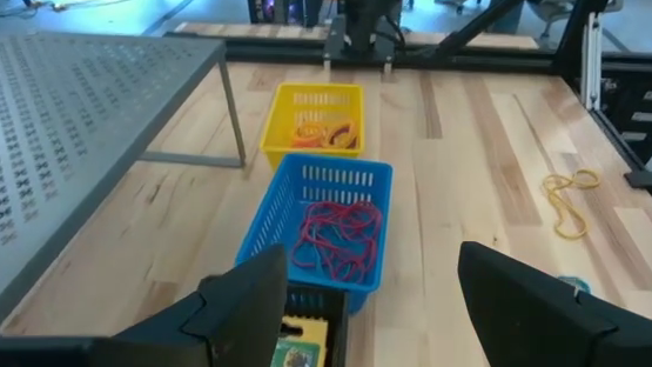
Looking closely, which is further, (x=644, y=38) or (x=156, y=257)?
(x=644, y=38)

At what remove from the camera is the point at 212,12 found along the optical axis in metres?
3.392

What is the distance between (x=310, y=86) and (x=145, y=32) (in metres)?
3.067

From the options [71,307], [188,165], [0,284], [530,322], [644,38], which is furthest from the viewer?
[644,38]

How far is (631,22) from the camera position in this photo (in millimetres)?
2985

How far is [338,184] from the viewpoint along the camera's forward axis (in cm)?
40.6

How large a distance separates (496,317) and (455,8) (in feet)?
12.056

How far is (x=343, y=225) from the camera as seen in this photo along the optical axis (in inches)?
15.31

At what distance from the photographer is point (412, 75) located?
0.662 metres

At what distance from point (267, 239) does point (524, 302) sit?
0.293 m

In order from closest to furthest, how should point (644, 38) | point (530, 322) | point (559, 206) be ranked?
point (530, 322)
point (559, 206)
point (644, 38)

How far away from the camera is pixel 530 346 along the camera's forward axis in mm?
71

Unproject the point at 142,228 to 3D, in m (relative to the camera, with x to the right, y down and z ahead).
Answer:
(-0.191, 0.048, 0.404)

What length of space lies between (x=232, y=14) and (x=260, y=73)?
118.76 inches

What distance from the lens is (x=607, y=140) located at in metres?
0.507

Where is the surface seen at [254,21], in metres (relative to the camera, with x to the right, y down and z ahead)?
(-0.477, -1.080, 2.588)

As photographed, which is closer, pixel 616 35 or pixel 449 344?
pixel 449 344

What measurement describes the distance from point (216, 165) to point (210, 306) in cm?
43.3

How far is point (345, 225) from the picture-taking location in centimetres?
39.0

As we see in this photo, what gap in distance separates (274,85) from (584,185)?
0.475 metres

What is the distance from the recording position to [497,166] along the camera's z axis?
470 millimetres

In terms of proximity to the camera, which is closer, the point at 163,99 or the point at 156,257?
the point at 163,99

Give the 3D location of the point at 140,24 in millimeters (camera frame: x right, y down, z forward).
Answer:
(-1511, -1298, 3183)
